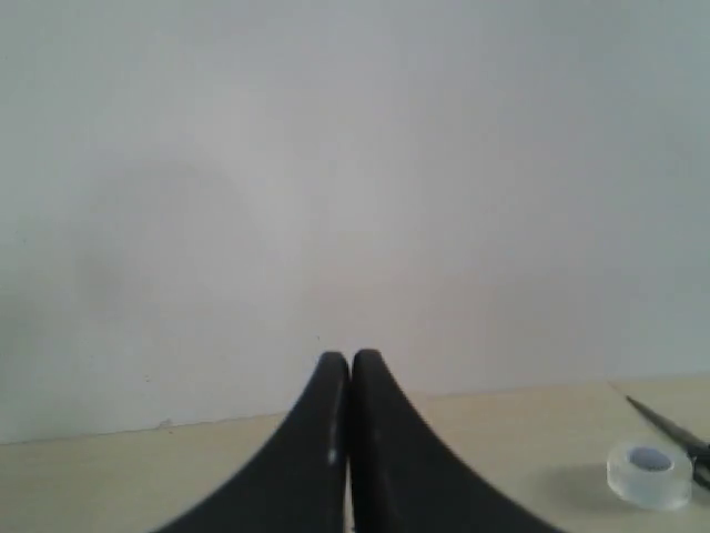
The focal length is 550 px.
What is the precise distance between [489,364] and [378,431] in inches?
26.47

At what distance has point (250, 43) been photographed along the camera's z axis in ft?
2.014

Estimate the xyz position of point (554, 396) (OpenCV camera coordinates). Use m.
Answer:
(0.255, 0.194, 0.699)

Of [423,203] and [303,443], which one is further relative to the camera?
[423,203]

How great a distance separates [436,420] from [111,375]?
1.369 feet

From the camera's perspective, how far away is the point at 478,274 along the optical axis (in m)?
0.689

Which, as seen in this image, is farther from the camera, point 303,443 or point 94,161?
point 94,161

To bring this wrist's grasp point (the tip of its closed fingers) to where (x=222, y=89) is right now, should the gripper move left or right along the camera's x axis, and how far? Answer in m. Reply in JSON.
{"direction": "left", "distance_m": 0.149}

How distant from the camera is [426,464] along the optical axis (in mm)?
75

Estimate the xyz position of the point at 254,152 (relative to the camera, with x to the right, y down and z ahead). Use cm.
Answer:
(-11.6, -10.8, 64.5)

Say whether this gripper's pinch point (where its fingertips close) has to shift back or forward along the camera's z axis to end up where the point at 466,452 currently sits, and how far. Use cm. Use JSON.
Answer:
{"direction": "forward", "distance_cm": 48.0}

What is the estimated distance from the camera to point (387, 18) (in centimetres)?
60.5

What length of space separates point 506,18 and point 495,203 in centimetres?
20.9

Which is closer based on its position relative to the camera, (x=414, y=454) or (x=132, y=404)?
(x=414, y=454)

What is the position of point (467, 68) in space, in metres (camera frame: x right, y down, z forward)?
(0.130, -0.200, 0.625)

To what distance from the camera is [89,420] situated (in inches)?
28.47

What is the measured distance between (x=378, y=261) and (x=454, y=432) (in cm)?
22.0

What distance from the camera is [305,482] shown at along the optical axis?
69 mm

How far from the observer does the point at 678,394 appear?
0.674 m

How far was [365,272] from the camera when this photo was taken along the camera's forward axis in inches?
26.89

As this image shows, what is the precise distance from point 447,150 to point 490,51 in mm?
118

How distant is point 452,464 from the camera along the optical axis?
2.96 inches

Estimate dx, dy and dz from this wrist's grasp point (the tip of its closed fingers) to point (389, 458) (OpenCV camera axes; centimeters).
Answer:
(0.6, -0.2, -4.4)

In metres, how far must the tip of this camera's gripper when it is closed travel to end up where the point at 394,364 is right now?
0.610

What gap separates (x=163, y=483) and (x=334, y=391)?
596mm
